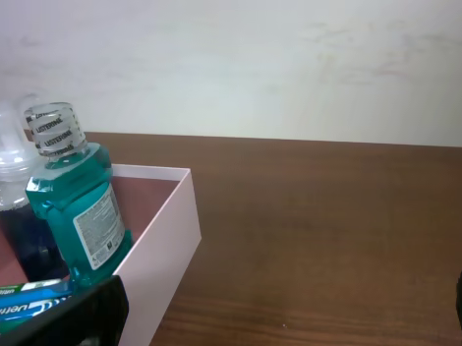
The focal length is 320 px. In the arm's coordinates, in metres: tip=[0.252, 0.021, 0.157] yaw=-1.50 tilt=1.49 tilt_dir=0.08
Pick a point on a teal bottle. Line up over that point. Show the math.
Teal bottle: pixel (69, 187)
Going straight down, the gripper lands: below the image
Offset right in the image ≈ -0.161 m
Offset up in the image ≈ 0.137 m
Image right, in the arm's axes = (cos(yaw), sin(yaw)) = (cos(-1.50), sin(-1.50)) = (0.071, -0.997)
Image up, in the arm's axes = (-sin(yaw), cos(yaw)) = (0.997, 0.071)
Move = offset right × image right + offset up × image up = -0.161 × (0.071, -0.997) + 0.137 × (0.997, 0.071) = (0.125, 0.170) m
Goal = tip + move = (0.252, 0.021) + (0.125, 0.170) = (0.377, 0.191) m
Distance to move = √(0.125² + 0.170²) = 0.211 m
Lined up before moving (within 0.02 m)? 0.211 ≥ 0.02, so no
